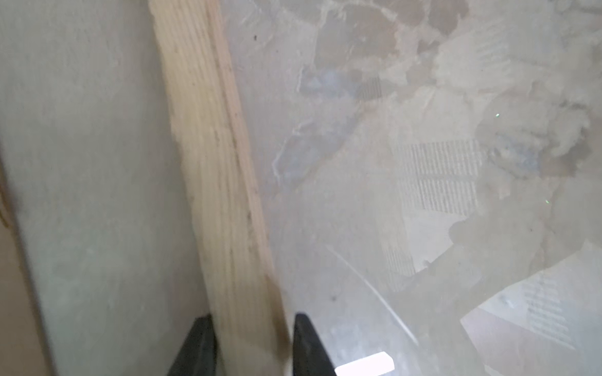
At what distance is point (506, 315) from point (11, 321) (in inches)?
6.07

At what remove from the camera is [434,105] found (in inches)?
4.86

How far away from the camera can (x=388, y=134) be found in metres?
0.119

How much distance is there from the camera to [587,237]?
145 millimetres

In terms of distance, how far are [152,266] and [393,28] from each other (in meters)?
0.106

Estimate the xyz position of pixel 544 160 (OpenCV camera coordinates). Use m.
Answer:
(0.086, -0.010, 0.138)

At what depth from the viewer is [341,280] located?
0.117 metres

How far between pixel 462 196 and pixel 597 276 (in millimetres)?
61

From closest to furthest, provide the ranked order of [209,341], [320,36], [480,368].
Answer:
[209,341] → [320,36] → [480,368]

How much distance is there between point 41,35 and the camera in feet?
0.279

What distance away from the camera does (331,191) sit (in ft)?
0.375

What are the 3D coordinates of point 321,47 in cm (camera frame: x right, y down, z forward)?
(0.6, -4.3, 11.0)

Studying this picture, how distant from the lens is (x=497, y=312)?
0.135 metres

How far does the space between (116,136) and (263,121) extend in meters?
0.044

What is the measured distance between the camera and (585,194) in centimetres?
14.4

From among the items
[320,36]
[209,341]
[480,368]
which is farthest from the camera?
[480,368]

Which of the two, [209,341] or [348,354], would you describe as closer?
[209,341]

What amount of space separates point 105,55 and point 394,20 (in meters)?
0.094

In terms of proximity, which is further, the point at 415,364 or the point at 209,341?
the point at 415,364

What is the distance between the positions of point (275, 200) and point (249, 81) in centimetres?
3.6

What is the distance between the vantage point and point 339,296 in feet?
0.386

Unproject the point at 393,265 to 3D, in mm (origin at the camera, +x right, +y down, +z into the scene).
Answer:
(29, 23, 122)

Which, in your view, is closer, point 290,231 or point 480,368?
point 290,231
